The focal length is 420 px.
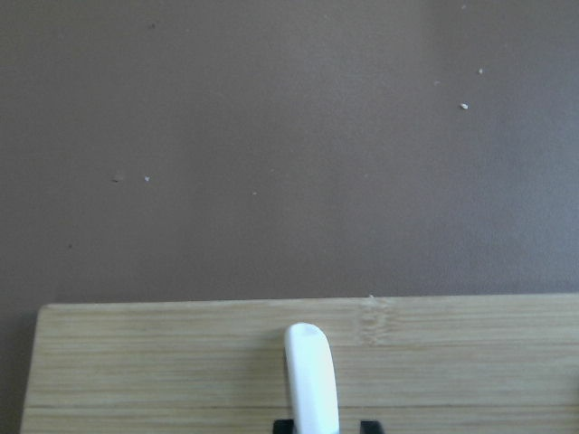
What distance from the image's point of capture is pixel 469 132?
214mm

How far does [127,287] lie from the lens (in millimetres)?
199

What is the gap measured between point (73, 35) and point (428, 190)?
219mm

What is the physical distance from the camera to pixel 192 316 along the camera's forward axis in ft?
0.578

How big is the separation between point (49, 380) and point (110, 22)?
7.72 inches

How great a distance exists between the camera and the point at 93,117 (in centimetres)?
22.7

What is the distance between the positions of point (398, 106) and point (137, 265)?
155mm

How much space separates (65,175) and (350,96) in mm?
155

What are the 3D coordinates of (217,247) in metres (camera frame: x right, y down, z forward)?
(-0.035, 0.015, 0.203)

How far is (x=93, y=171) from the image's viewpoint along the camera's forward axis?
217 mm

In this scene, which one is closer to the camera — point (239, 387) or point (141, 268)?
point (239, 387)

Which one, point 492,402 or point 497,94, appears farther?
point 497,94

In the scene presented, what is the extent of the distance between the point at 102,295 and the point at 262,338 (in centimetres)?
8.3

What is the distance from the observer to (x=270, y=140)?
0.715 feet

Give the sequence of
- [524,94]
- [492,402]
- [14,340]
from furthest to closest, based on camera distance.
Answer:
[524,94] > [14,340] > [492,402]

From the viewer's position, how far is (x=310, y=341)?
0.155 m

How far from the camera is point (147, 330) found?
0.175m

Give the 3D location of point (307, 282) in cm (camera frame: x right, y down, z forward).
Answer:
(0.8, 3.1, 19.5)

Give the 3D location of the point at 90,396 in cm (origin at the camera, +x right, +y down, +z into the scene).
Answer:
(-8.0, 7.3, 16.8)

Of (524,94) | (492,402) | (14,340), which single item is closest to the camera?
(492,402)

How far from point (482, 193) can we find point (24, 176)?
0.766 feet

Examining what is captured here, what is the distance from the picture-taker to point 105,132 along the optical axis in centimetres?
22.4

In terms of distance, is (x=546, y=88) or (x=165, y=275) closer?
(x=165, y=275)
